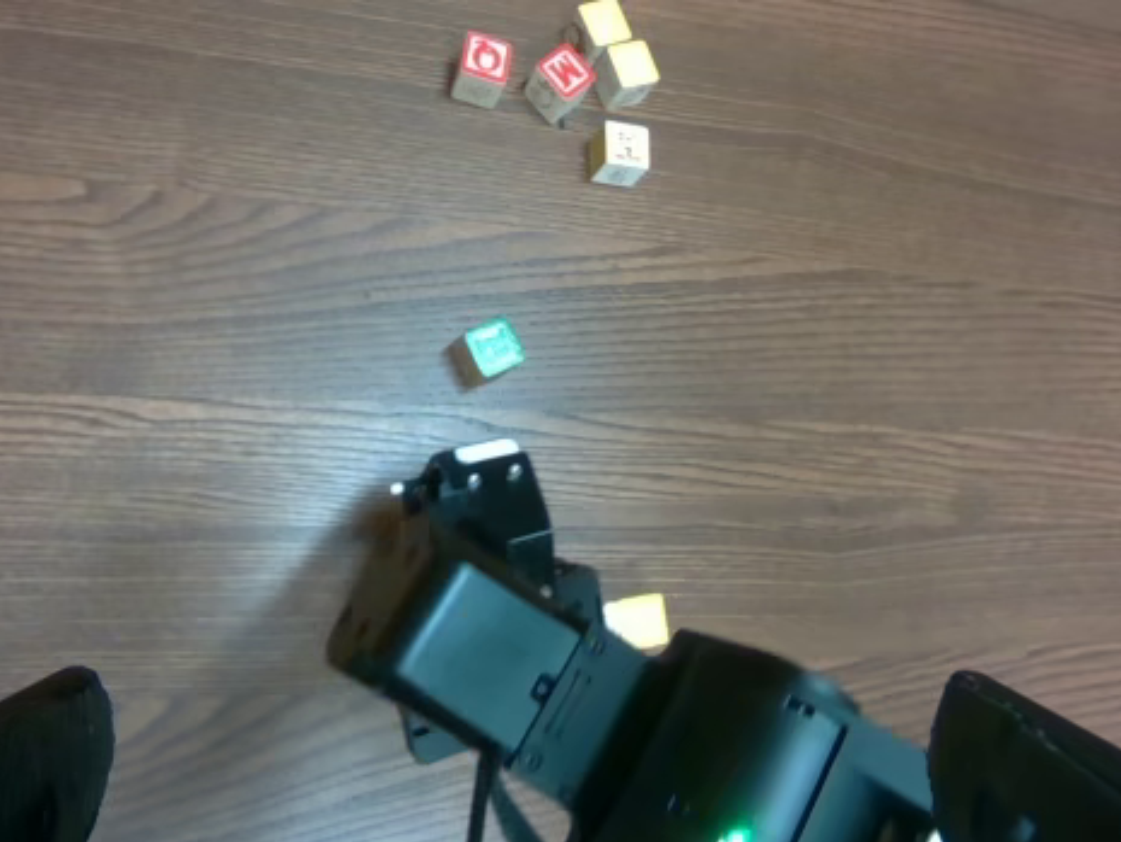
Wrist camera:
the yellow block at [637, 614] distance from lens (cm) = 46
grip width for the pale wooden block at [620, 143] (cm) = 4
